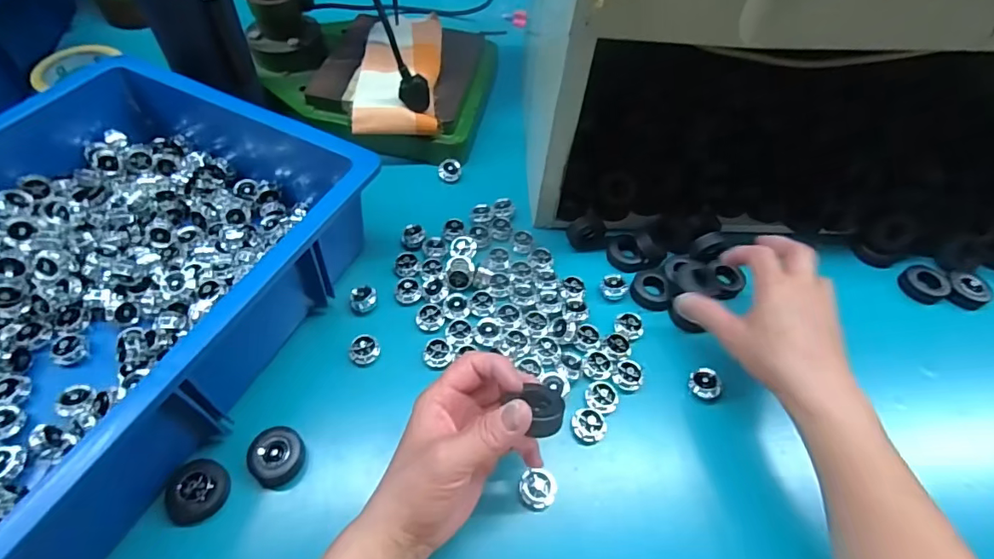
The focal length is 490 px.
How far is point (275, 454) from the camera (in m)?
0.35
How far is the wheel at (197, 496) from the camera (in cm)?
34.5
